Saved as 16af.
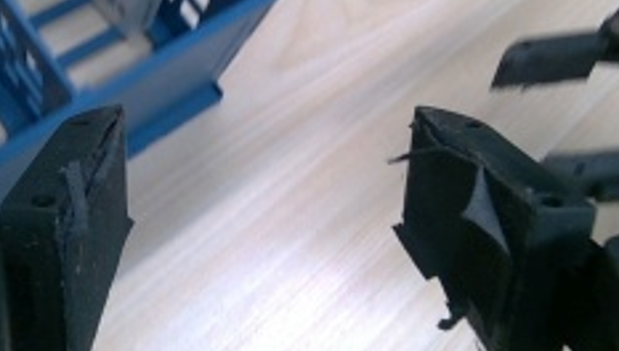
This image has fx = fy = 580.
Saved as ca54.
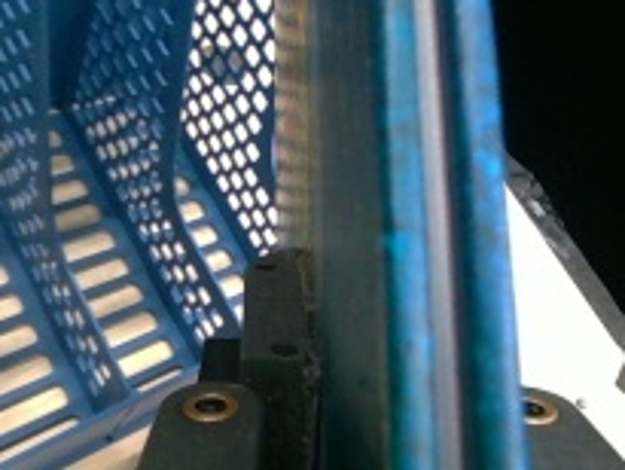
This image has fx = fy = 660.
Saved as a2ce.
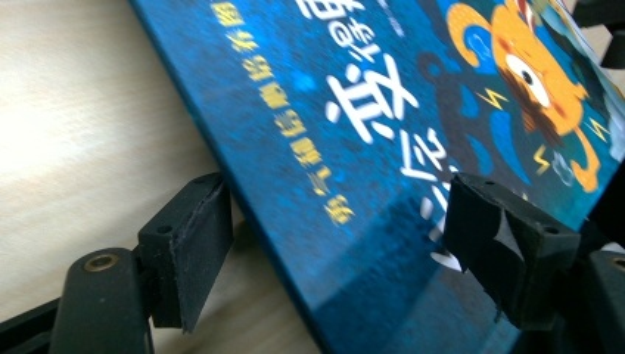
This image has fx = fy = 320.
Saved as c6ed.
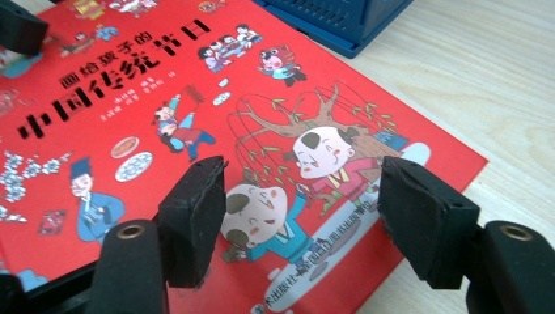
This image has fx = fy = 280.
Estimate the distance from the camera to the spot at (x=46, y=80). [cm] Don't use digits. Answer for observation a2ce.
Ten centimetres
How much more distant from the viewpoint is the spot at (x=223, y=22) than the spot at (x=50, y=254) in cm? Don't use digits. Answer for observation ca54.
Seven centimetres
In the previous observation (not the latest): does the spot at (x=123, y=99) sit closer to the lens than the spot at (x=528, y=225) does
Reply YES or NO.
NO
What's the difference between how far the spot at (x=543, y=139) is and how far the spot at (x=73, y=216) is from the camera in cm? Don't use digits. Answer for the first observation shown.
Thirty centimetres
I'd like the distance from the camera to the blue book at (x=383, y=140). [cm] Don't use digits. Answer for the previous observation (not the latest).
Ten centimetres
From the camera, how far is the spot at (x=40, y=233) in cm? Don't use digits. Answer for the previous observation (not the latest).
Nine centimetres
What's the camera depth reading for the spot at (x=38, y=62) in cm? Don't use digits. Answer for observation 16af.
Eighteen centimetres
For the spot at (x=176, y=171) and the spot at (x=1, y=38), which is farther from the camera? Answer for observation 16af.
The spot at (x=176, y=171)
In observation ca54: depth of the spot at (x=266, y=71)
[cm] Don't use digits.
Forty-five centimetres
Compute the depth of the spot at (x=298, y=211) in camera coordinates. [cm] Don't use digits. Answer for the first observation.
Twenty-nine centimetres
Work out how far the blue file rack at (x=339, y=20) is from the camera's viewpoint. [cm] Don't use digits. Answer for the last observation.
Nineteen centimetres
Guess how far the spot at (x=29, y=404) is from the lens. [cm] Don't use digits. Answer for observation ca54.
Forty-one centimetres
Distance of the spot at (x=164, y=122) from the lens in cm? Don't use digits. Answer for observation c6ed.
Thirteen centimetres
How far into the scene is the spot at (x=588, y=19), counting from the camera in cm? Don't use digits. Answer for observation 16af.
Forty-one centimetres
